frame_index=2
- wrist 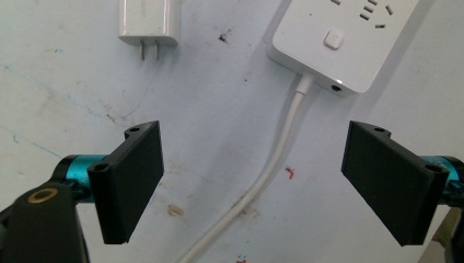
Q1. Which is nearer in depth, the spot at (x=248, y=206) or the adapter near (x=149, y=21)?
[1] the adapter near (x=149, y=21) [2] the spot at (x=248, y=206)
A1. [1] the adapter near (x=149, y=21)

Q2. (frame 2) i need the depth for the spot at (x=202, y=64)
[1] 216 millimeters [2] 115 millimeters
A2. [1] 216 millimeters

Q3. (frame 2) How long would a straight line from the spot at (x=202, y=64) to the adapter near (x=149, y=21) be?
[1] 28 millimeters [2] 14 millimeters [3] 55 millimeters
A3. [3] 55 millimeters

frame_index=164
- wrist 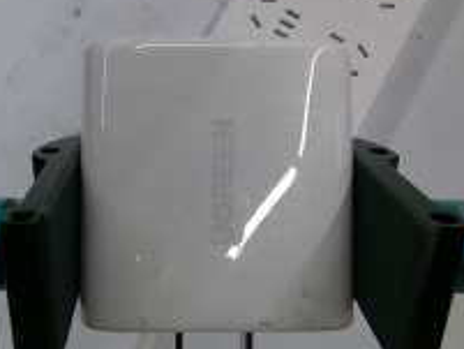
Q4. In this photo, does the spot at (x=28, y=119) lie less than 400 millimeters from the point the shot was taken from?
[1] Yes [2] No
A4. [1] Yes

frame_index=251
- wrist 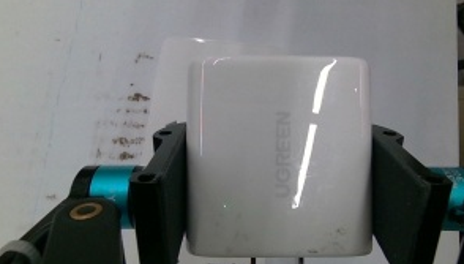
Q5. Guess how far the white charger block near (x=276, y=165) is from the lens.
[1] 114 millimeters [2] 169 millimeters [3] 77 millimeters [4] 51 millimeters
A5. [3] 77 millimeters

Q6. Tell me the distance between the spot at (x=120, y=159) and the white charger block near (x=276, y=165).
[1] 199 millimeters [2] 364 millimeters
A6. [1] 199 millimeters

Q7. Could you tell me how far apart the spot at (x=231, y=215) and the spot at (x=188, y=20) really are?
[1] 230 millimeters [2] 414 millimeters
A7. [1] 230 millimeters

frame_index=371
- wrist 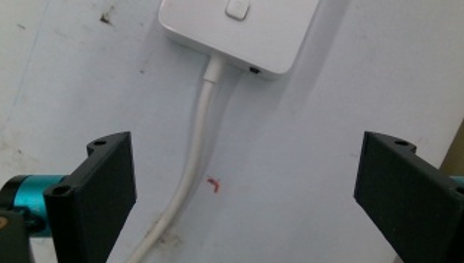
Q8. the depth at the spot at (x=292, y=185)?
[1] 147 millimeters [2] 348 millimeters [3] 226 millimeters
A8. [3] 226 millimeters

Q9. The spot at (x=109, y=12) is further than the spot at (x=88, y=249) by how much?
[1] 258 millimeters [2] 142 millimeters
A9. [2] 142 millimeters

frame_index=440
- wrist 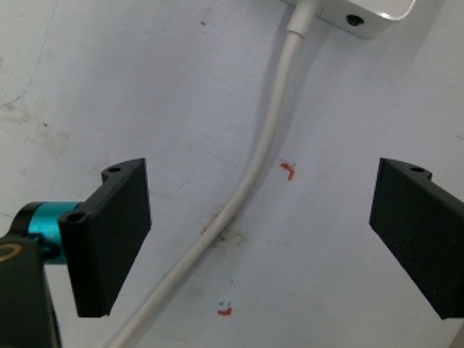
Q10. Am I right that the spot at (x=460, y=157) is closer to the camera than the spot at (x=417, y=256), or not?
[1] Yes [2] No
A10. [2] No

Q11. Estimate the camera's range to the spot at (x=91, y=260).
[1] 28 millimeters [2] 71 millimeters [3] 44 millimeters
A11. [2] 71 millimeters

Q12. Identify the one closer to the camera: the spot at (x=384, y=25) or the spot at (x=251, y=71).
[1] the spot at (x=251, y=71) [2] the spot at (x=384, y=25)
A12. [2] the spot at (x=384, y=25)

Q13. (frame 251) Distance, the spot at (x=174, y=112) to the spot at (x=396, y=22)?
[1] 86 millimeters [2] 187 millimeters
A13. [2] 187 millimeters

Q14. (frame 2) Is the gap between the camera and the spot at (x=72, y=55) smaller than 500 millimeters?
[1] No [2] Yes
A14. [2] Yes

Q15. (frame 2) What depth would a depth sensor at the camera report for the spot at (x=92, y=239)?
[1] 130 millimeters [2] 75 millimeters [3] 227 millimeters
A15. [3] 227 millimeters

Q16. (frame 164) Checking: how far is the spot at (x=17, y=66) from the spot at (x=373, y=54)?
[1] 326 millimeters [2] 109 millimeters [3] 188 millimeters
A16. [3] 188 millimeters

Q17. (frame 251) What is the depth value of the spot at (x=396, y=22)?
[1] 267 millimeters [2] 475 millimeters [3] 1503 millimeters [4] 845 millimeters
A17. [1] 267 millimeters

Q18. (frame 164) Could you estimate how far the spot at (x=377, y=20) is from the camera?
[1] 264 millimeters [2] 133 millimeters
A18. [1] 264 millimeters

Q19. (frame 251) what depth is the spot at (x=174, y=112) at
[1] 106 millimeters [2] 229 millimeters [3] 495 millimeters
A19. [2] 229 millimeters

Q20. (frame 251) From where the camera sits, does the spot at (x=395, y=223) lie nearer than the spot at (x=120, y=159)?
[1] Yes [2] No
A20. [1] Yes

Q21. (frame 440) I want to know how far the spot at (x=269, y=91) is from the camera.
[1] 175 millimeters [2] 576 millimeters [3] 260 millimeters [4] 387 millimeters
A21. [1] 175 millimeters

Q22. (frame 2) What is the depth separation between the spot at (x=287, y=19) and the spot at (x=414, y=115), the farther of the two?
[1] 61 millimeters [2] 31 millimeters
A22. [2] 31 millimeters

